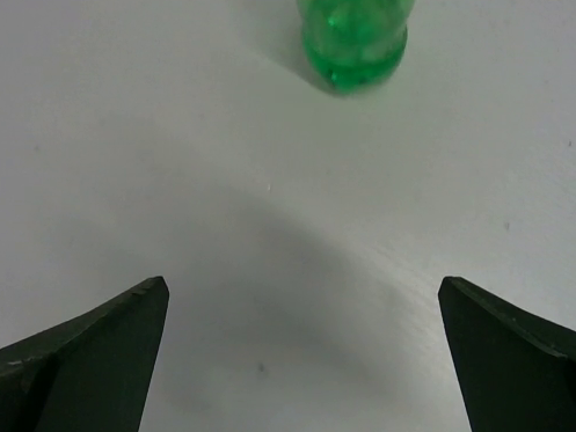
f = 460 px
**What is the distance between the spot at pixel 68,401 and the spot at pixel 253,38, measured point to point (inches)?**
10.5 in

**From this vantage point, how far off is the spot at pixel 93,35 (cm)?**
32.1 cm

